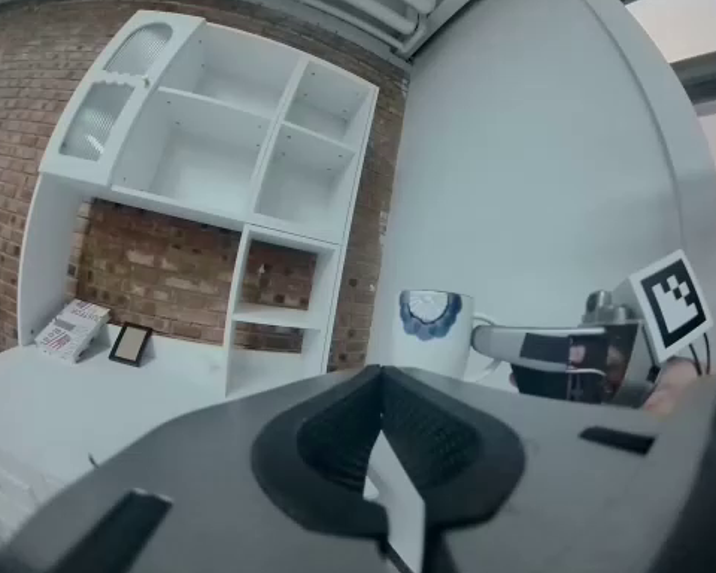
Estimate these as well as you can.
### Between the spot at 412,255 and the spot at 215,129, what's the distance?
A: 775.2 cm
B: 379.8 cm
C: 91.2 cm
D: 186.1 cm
C

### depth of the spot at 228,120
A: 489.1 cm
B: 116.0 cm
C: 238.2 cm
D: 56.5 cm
D

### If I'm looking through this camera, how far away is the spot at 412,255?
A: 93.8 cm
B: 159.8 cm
A

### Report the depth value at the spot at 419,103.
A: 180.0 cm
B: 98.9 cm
B

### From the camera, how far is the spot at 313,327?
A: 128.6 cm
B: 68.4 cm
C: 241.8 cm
B

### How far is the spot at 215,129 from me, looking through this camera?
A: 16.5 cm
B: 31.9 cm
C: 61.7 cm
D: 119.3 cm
C

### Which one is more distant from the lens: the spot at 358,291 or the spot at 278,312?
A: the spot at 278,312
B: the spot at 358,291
B

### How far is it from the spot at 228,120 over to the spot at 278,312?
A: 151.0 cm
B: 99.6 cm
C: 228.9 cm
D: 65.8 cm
D

